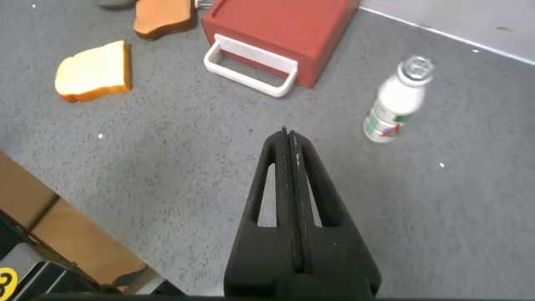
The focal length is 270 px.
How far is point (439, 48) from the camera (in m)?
0.454
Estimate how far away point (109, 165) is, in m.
0.433
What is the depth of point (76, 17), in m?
0.577
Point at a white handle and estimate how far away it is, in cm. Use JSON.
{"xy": [236, 47], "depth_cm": 43.6}
